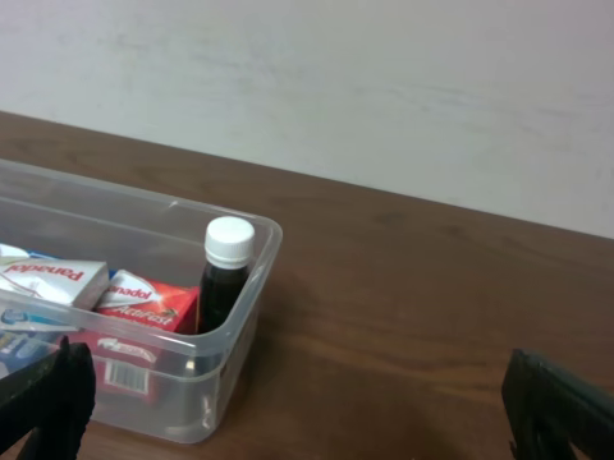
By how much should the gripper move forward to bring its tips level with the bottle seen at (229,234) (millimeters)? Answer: 154 mm
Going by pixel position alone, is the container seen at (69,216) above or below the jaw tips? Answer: above
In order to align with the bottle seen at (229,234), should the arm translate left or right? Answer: left
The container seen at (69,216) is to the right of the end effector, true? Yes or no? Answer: no
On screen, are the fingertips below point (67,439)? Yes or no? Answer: no
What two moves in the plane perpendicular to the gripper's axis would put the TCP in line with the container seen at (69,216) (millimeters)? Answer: left by 191 mm, down by 62 mm
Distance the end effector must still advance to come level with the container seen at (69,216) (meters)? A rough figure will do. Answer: 0.24 m
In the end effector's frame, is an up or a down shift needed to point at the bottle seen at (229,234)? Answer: down
